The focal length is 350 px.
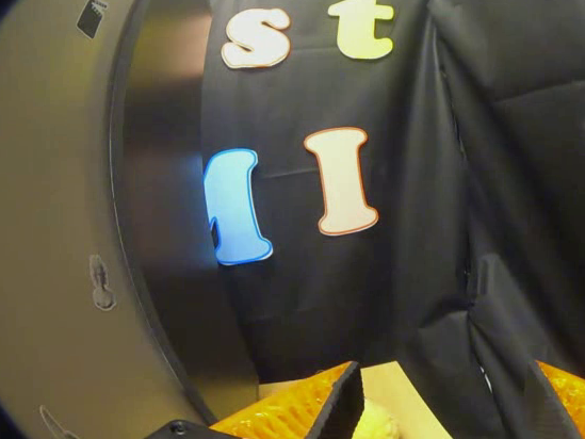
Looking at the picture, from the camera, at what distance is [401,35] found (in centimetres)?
83.8

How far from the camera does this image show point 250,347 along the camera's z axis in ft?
2.75

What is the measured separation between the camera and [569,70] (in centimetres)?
35.9

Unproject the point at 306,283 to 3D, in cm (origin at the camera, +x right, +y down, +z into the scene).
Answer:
(3.0, 18.3, 86.2)

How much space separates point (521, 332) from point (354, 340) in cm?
45.7

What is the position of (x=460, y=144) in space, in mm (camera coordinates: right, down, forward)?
(415, -225, 770)

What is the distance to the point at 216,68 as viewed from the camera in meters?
0.80

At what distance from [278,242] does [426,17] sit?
0.85 meters

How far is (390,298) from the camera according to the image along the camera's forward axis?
35.66 inches

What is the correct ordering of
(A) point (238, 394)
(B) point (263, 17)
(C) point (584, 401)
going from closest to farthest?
1. (C) point (584, 401)
2. (A) point (238, 394)
3. (B) point (263, 17)

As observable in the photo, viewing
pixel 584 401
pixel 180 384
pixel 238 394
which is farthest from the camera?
pixel 238 394

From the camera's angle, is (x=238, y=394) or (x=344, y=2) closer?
(x=238, y=394)

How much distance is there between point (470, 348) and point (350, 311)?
0.36 meters

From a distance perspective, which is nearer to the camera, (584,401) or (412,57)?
(584,401)

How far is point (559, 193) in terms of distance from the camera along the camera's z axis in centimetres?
44.5

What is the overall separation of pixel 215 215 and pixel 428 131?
590 mm

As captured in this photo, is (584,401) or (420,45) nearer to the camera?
(584,401)

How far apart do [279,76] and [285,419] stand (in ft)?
2.86

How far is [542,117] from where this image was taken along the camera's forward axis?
1.469 feet

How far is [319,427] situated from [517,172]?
671 mm

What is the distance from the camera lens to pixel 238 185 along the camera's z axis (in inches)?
31.18

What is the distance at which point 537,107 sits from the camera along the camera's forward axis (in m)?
0.45

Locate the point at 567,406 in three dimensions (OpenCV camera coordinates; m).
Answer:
(0.082, 0.074, 0.069)
